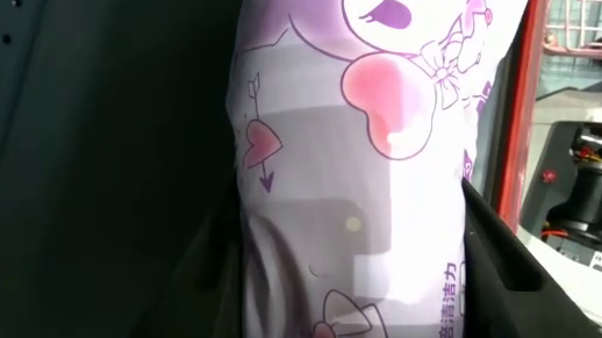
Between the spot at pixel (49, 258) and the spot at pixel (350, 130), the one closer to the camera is the spot at pixel (350, 130).
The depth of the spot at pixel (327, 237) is 10 cm.
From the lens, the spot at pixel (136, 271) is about 23 cm away.
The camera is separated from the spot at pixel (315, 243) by 10 cm.
